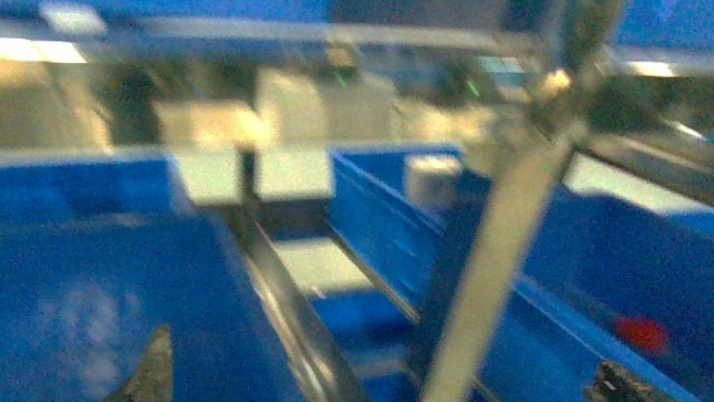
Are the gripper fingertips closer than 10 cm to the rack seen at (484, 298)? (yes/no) No.
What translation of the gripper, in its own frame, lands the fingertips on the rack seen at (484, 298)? 8.7 cm to the right, 10.4 cm down, 18.6 cm forward.
